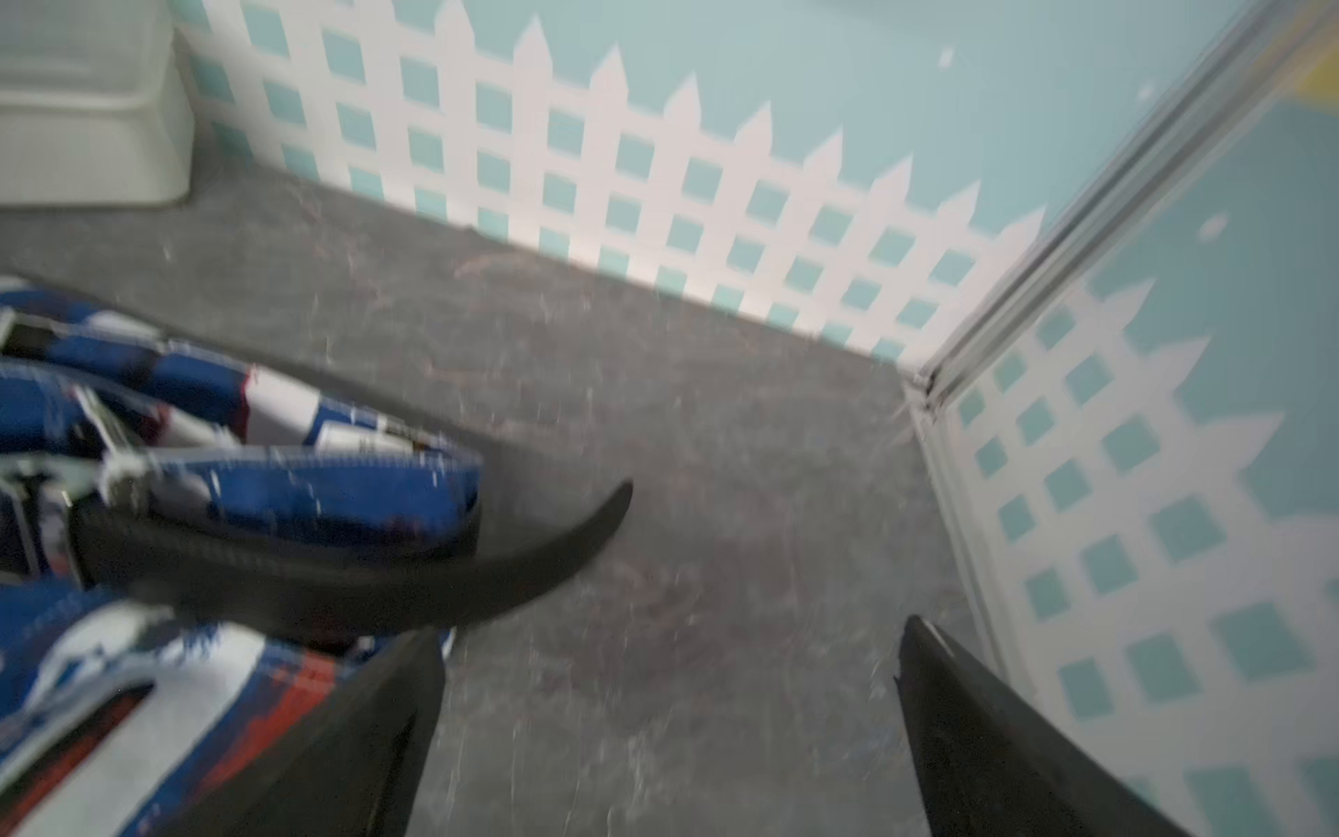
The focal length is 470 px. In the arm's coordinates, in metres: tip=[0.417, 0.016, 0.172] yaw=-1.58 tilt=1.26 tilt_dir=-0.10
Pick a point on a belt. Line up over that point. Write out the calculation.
Belt: pixel (362, 579)
Spot straight below the gripper: (566, 806)
Gap right in the picture: about -0.094 m
Gap up in the picture: about 0.052 m
Picture right, in the arm's axes = (cos(yaw), sin(yaw)) = (cos(-1.58), sin(-1.58)) = (-0.009, -1.000)
Picture up, in the arm's axes = (-sin(yaw), cos(yaw)) = (1.000, -0.009)
Move = gap right * picture right + gap up * picture up = -0.094 * (-0.009, -1.000) + 0.052 * (1.000, -0.009) = (0.053, 0.094) m
New position = tip + move = (0.417, 0.016) + (0.053, 0.094) = (0.470, 0.110) m
Length of the move = sqrt(0.053^2 + 0.094^2) = 0.108 m
Lined up already (within 0.02 m)? 0.108 >= 0.02, so no
